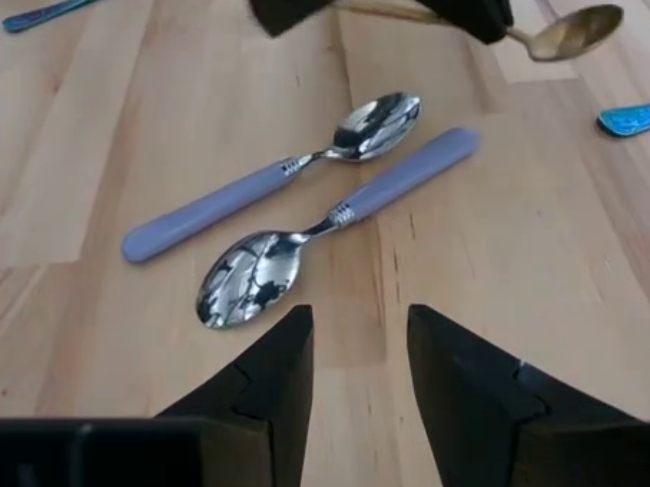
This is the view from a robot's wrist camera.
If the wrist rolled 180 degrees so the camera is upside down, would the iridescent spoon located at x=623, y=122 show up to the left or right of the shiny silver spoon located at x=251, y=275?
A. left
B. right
A

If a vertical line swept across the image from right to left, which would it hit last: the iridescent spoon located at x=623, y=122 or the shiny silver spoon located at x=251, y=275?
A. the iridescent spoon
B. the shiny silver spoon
B

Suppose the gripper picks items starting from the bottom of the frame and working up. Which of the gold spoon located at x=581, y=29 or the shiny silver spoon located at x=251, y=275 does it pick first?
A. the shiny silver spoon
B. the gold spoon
A

